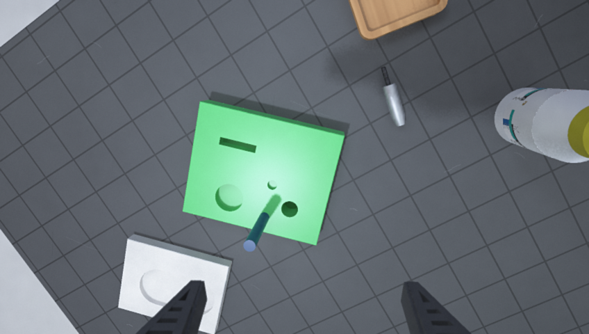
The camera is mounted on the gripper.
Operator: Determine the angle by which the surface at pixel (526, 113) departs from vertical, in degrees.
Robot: 0
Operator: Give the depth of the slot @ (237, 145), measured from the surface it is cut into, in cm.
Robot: 1
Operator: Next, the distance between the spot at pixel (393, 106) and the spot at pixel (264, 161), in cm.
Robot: 11
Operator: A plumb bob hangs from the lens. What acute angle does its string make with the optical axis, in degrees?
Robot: 14
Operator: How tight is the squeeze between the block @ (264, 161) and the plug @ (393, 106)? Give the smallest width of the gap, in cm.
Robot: 4
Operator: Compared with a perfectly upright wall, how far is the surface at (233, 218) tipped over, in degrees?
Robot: 90
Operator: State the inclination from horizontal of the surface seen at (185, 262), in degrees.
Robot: 0
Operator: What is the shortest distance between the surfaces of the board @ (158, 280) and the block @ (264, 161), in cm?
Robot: 4
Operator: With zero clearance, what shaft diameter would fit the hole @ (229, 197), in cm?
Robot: 2
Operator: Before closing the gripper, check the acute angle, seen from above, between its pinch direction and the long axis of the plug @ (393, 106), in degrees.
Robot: 70
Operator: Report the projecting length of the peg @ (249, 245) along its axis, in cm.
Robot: 5
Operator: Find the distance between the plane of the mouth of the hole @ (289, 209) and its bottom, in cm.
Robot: 2
